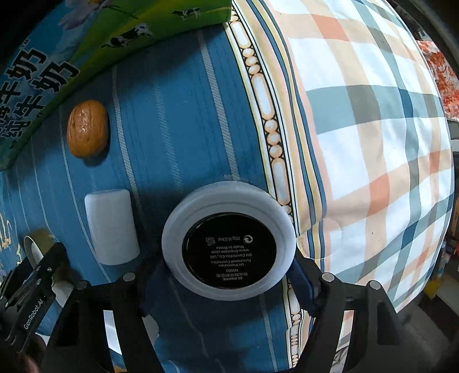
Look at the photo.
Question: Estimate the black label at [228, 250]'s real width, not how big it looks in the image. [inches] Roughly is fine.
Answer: 2 in

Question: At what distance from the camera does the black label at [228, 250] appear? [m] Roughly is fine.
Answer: 0.08 m

